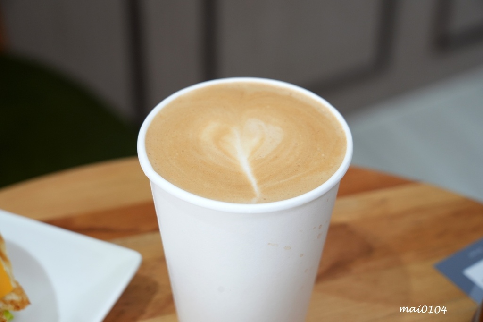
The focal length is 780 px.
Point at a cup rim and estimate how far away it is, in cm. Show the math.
Position in the image: (243, 206)
Endpoints: (138, 154), (350, 158)
Span in the image = √((350 − 138)² + (158 − 154)²) = 212 px
Real span ≈ 8.9 cm
Distance from the camera = focal length × real span / span in the image = 780 × 8.9 / 212 = 32.7 cm
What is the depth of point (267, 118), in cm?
37.8
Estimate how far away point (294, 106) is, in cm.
38.4
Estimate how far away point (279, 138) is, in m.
0.362
